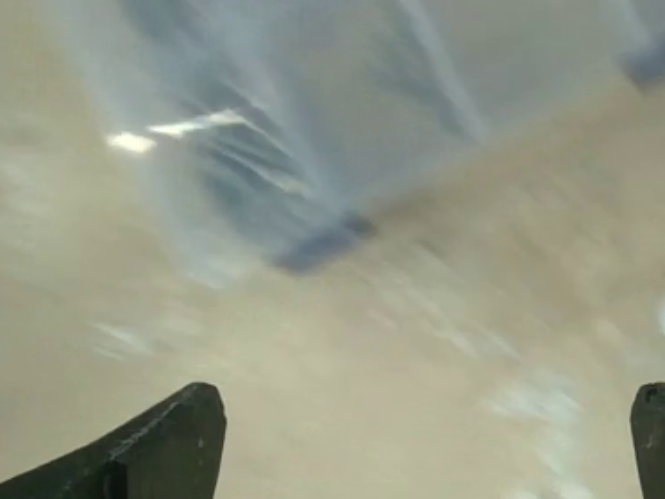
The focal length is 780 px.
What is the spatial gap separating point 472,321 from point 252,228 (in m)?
0.083

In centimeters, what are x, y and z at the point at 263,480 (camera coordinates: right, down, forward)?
(-2.5, 8.6, 28.9)

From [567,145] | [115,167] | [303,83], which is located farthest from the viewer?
[115,167]

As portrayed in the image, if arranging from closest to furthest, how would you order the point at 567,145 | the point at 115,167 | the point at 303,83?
the point at 567,145, the point at 303,83, the point at 115,167

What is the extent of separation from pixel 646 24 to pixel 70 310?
0.737ft

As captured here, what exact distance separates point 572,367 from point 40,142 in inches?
8.08

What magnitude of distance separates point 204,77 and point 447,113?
84 mm

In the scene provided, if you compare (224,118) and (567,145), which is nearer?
(567,145)

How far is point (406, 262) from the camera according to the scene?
26.5 cm

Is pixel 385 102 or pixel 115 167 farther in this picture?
pixel 115 167

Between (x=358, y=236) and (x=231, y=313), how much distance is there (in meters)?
0.055

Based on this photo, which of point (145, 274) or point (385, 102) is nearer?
point (385, 102)

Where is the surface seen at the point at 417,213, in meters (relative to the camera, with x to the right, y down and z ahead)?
(0.029, -0.012, 0.263)

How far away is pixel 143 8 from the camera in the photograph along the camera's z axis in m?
0.281

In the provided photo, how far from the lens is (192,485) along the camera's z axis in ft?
0.511

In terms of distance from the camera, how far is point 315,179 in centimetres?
27.1

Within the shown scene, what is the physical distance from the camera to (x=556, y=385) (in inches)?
10.05

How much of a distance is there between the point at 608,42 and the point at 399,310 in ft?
0.363

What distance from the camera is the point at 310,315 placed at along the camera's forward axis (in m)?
0.277

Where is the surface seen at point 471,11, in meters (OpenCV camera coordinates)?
(0.045, -0.075, 0.250)

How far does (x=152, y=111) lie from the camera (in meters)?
0.284

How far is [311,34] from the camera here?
0.871 ft

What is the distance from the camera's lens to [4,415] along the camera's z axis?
12.41 inches
